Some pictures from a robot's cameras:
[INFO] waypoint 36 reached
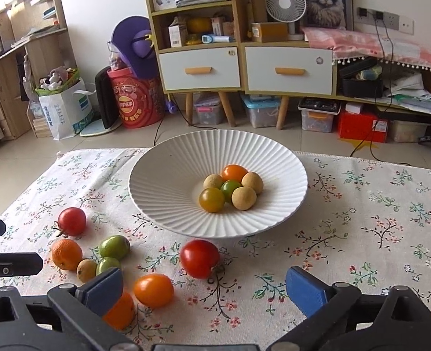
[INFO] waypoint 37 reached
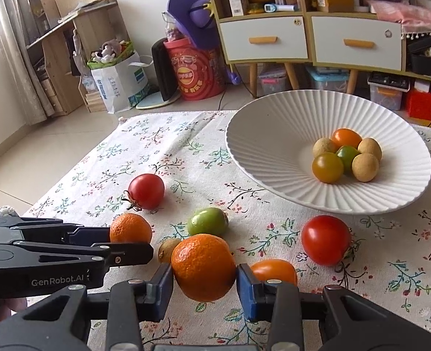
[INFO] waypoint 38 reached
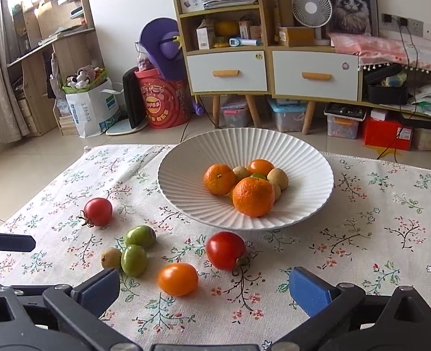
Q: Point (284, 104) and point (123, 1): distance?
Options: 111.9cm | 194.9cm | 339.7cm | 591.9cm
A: 111.9cm
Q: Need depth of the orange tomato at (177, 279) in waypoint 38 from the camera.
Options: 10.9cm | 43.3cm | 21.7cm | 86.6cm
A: 21.7cm
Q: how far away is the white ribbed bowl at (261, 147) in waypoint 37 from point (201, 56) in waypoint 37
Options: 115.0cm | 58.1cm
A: 115.0cm
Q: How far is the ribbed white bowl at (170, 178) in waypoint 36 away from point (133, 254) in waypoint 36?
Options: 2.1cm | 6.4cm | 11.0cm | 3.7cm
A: 11.0cm
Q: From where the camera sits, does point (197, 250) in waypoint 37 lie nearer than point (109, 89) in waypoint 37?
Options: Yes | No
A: Yes
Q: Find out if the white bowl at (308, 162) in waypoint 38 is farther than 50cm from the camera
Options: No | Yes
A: No
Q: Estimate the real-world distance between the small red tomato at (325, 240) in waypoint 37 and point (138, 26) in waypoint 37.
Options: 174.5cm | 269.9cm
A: 174.5cm
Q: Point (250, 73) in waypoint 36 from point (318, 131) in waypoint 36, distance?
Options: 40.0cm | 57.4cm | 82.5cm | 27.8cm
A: 40.0cm
